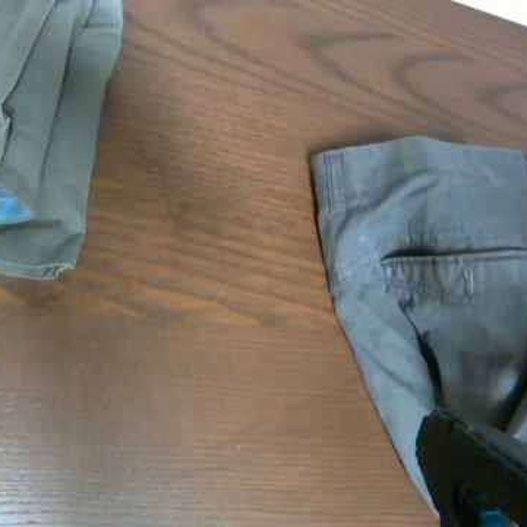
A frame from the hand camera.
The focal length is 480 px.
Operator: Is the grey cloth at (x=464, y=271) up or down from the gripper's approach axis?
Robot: down
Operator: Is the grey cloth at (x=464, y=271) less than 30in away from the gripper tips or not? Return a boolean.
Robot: true
